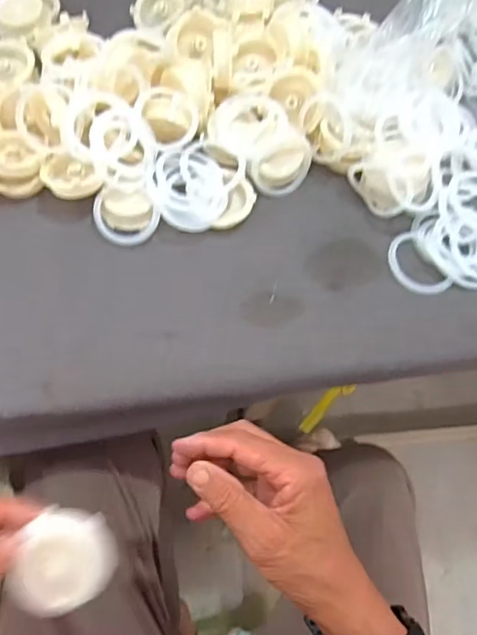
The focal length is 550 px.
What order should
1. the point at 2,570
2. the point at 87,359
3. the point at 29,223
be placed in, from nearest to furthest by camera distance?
1. the point at 2,570
2. the point at 87,359
3. the point at 29,223

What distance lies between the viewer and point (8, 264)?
45.1 cm

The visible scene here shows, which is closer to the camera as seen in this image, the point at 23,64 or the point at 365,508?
the point at 23,64

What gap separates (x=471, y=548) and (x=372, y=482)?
673mm

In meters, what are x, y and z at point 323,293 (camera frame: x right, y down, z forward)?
(0.070, -0.020, 0.466)

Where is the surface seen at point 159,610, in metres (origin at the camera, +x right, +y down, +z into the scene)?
(-0.074, 0.274, 0.501)

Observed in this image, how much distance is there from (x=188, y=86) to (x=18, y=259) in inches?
8.34

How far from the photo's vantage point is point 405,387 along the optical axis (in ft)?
3.808

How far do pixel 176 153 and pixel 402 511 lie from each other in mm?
422

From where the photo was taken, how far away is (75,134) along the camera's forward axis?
454 mm

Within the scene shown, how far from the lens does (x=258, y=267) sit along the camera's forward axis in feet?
1.559

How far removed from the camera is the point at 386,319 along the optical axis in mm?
464

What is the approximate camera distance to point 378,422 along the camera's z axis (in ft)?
3.967

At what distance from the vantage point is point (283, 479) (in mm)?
335

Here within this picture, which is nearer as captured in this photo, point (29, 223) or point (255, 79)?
point (29, 223)

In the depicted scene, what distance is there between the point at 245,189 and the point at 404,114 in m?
0.154

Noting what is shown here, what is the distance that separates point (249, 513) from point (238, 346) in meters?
0.152

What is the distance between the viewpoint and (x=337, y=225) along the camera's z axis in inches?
19.69

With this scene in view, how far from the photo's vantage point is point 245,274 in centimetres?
47.1

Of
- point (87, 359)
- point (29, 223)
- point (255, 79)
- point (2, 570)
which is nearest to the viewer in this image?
point (2, 570)

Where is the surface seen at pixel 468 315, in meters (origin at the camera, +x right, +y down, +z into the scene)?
(0.195, -0.001, 0.485)

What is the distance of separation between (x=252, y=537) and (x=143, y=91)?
372 millimetres
